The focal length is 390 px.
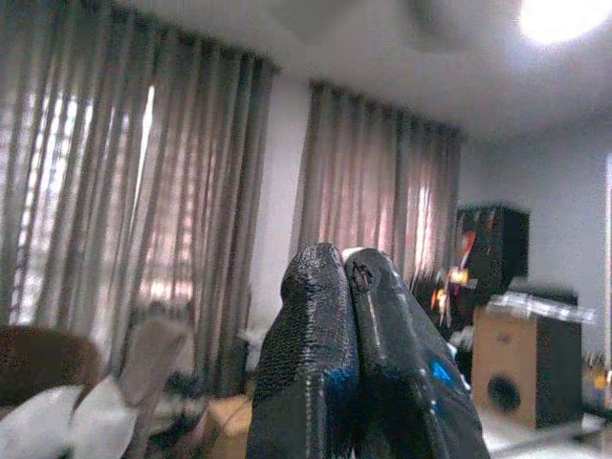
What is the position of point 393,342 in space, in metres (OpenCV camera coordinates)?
(0.013, 0.018, 0.063)

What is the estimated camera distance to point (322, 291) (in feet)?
0.229

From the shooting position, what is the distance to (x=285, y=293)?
75 mm

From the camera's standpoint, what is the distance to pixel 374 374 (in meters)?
0.060

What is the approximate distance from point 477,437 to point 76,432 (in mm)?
1315

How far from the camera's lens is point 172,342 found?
117.6 cm

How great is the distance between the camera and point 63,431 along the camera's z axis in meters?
1.066

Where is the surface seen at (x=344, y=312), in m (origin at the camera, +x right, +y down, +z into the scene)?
(0.006, 0.014, 0.067)

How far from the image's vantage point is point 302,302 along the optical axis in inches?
2.68

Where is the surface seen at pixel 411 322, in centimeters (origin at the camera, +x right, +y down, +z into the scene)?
(1.7, 1.6, 6.7)

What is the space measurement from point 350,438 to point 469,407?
0.019 metres

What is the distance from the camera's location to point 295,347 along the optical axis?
6.1 cm

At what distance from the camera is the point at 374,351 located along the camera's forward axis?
0.204 feet

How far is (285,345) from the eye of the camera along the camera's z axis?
0.204 ft

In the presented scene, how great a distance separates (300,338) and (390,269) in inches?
1.14
